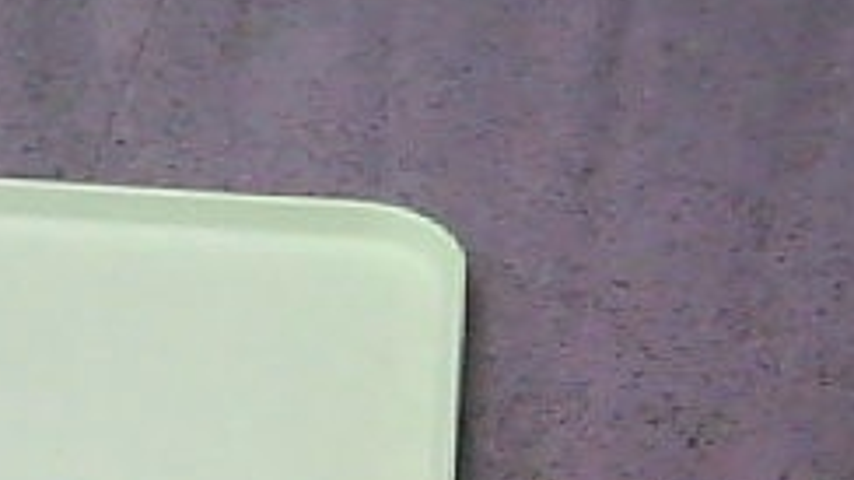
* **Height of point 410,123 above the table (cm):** 0.0
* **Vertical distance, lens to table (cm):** 28.0
